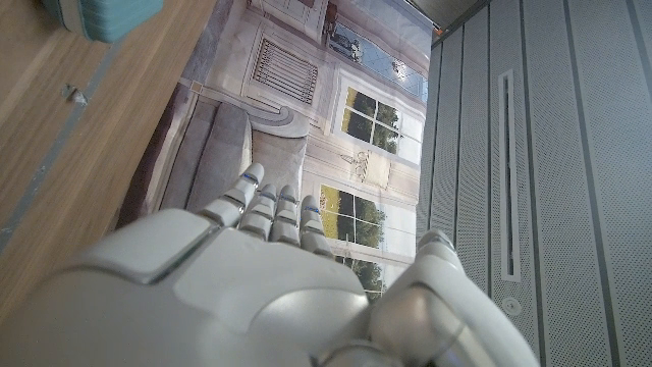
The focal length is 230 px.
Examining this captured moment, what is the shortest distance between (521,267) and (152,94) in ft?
4.492

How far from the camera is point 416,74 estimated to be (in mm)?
874

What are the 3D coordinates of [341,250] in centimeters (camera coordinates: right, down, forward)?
(3.7, 15.2, 63.3)

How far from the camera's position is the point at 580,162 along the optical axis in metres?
0.875

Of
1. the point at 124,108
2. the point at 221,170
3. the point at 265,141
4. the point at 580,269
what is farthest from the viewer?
the point at 580,269

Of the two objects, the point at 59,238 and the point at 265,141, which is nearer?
the point at 59,238

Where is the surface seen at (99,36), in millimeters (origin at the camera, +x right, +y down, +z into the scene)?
(-204, -128, 201)

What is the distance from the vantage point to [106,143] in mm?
343

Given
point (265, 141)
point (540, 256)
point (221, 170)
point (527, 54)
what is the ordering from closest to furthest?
point (221, 170) < point (265, 141) < point (540, 256) < point (527, 54)

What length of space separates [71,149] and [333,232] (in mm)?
513

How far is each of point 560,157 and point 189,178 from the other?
1.337 meters

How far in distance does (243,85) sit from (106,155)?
35.4 centimetres

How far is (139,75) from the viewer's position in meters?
0.371

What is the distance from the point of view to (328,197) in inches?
26.37

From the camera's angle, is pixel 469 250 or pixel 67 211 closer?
pixel 67 211

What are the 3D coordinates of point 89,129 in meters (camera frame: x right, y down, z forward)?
(-0.311, -0.074, 0.294)

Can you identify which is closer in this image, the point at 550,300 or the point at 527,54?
the point at 550,300

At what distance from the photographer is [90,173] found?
32.8cm

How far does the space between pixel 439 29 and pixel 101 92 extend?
6.110 ft

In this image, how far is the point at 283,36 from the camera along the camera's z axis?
26.64 inches

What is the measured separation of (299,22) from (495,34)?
4.020 ft

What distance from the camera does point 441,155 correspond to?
1.422 m

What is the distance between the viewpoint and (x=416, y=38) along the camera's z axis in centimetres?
89.1
